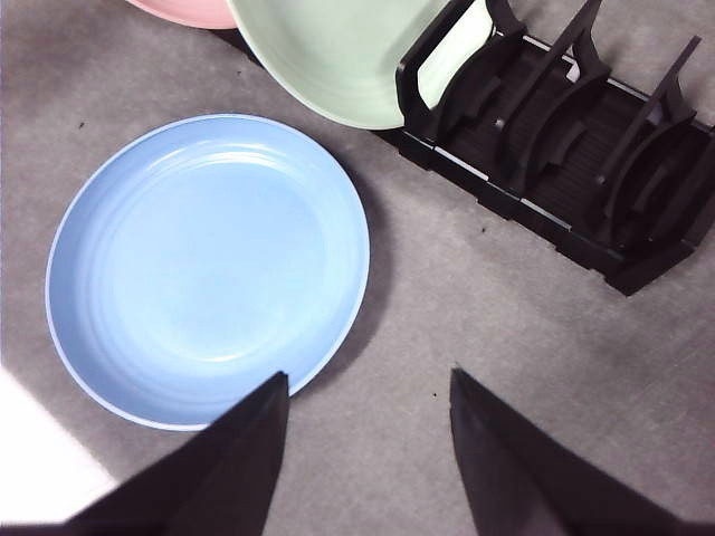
Query: With respect to the picture, does the blue plate at (207, 261) head down or up to reach the green plate at (345, 56)?
1: down 2: up
Result: 2: up
Query: Please state how far the rack at (581, 168) has to travel left/right, up/down and forward/back, in directions relative to the camera, to get to the blue plate at (207, 261).
1: 23.7cm right, then 5.9cm up, then 0.8cm forward 2: 23.7cm left, then 5.9cm down, then 0.8cm forward 3: 23.7cm left, then 5.9cm up, then 0.8cm forward 4: 23.7cm right, then 5.9cm down, then 0.8cm forward
Result: 2: 23.7cm left, then 5.9cm down, then 0.8cm forward
Query: For the gripper to distance itself from the green plate at (345, 56), does it need to move left or right?
1: right 2: left
Result: 1: right
Query: Would 30cm of travel straight ahead put the fingertips further forward than the green plate at (345, 56)?
1: Yes 2: No
Result: 1: Yes
